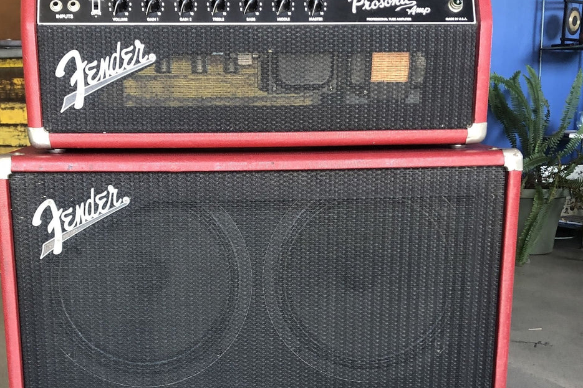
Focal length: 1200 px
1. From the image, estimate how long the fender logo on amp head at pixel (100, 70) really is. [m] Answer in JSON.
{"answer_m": 0.14}
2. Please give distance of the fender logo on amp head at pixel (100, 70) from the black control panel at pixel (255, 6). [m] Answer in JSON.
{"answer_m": 0.23}
